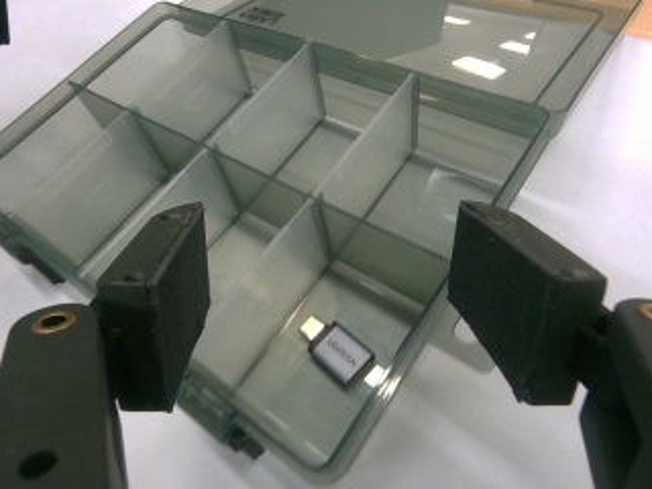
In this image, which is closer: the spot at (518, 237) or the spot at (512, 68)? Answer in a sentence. Weighing the spot at (518, 237) against the spot at (512, 68) for camera distance, the nearer is the spot at (518, 237).
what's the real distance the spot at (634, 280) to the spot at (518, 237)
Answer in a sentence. The distance from the spot at (634, 280) to the spot at (518, 237) is 4 in.
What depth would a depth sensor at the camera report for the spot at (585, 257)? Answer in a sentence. The camera sees the spot at (585, 257) at a depth of 6 in.
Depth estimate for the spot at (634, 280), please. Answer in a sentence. From the lens, the spot at (634, 280) is about 6 in away.
